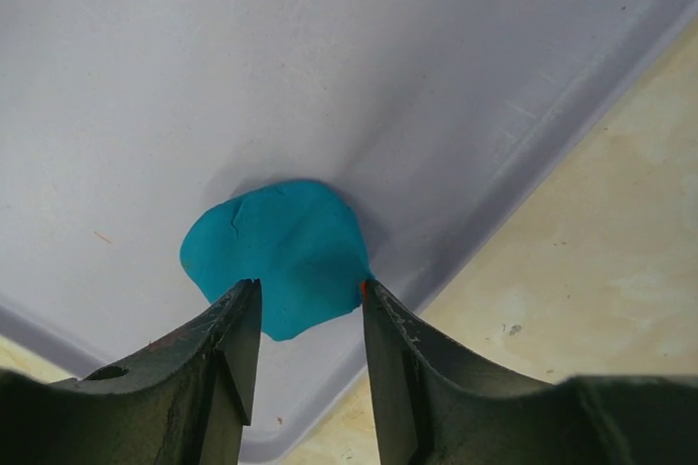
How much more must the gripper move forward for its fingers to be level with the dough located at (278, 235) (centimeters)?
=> 1.7 centimeters
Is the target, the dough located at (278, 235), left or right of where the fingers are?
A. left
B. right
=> A. left
